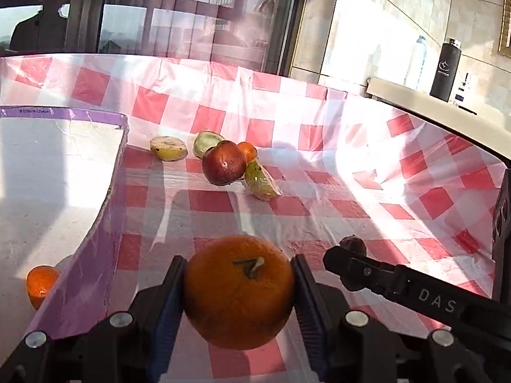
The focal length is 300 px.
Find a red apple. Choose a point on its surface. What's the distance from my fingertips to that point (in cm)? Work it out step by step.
Where the fingertips would meet: at (240, 268), depth ≈ 13.1 cm
Red apple: at (224, 163), depth ≈ 40.8 cm
Ahead = object depth − fingertip depth = 40.8 − 13.1 = 27.7 cm
Right of the fingertips ≈ -2.3 cm
Down from the fingertips ≈ -7.2 cm
Distance = √(ahead² + right² + down²) = √(27.7² + (-2.3)² + (-7.2)²) = 28.7 cm
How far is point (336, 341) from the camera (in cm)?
7.0
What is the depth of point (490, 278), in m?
0.341
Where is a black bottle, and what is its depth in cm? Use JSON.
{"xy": [452, 50], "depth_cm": 62.4}
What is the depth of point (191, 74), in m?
0.482
